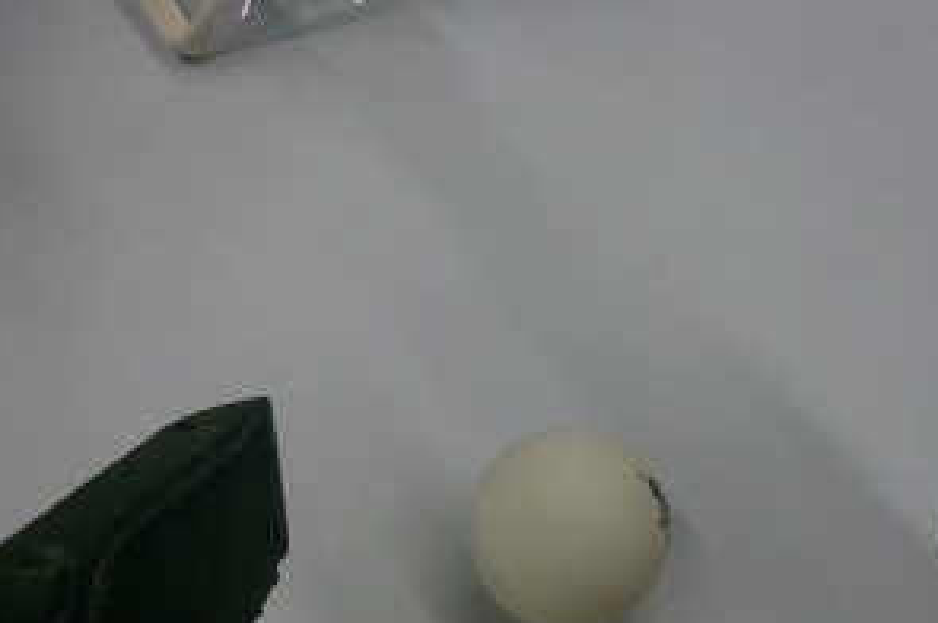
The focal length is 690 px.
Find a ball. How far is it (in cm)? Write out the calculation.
Pixel: (570, 529)
Edges: (472, 532), (669, 532)
Size in the image = 669 − 472 = 197 px
Physical size ≈ 3.7 cm
Distance from the camera = focal length × physical size / size in the image = 690 × 3.7 / 197 = 13.0 cm
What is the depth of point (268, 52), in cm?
22.0
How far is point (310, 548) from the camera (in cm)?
15.3
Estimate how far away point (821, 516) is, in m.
0.166
